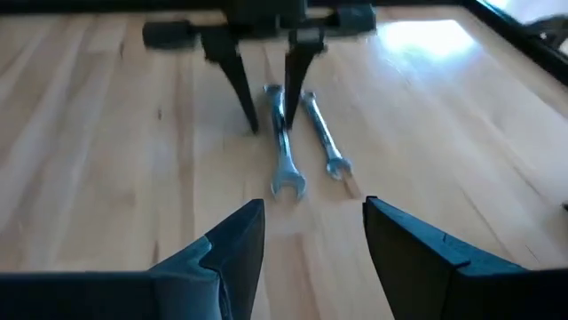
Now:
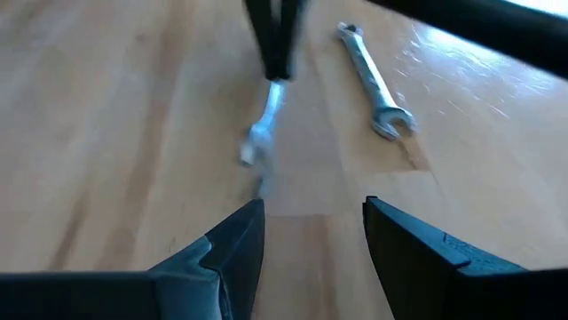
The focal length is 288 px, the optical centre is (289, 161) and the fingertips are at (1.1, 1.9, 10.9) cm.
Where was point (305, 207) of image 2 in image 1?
[289, 229]
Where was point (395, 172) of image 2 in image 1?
[341, 200]
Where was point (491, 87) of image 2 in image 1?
[402, 136]
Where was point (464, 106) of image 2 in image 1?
[384, 151]
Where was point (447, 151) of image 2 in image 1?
[373, 185]
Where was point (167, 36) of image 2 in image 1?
[177, 108]
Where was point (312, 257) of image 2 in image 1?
[296, 267]
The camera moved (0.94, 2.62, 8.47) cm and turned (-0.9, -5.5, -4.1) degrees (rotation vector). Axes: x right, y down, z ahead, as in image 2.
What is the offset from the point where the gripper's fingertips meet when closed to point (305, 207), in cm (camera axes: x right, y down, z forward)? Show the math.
Match in image 1: (289, 229)
Lens distortion: small
Corrected for the turn = (289, 229) rotated by (0.9, 5.5, 4.1) degrees = (312, 225)
Parallax in y = 225 - 207 = 18 px
Pixels from centre = 225 - 161 = 64 px
Depth = (focal length * move down - pixels from centre * move ahead) / parallax = (288 * 2.62 - 64 * 8.47) / 18 = (754.56 - 542.08) / 18 = 212.48 / 18 = 11.8 cm
Right of the camera = (x - centre x) * depth / focal length = (305 - 289) * 11.8 / 288 = 0.7 cm
Down from the camera = (y - centre y) * depth / focal length = (207 - 161) * 11.8 / 288 = 1.9 cm
Offset = (right, down, depth) - fingertips = (0.7, 1.9, 11.8) - (1.1, 1.9, 10.9) = (-0.4, 0.0, 0.9) cm
Would the fingertips close on that exact spot? maybe
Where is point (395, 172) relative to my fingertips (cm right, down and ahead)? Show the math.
Match in image 1: (341, 200)
Lens distortion: small
Corrected for the turn = (341, 200) rotated by (0.9, 5.5, 4.1) degrees = (367, 201)
Parallax in y = 201 - 172 = 29 px
Pixels from centre = 201 - 161 = 40 px
Depth = (focal length * move down - pixels from centre * move ahead) / parallax = (288 * 2.62 - 40 * 8.47) / 29 = (754.56 - 338.8) / 29 = 415.76 / 29 = 14.3 cm
Right of the camera = (x - centre x) * depth / focal length = (395 - 289) * 14.3 / 288 = 5.3 cm
Down from the camera = (y - centre y) * depth / focal length = (172 - 161) * 14.3 / 288 = 0.5 cm
Offset = (right, down, depth) - fingertips = (5.3, 0.5, 14.3) - (1.1, 1.9, 10.9) = (4.2, -1.4, 3.4) cm
Would the fingertips close on that exact spot? no
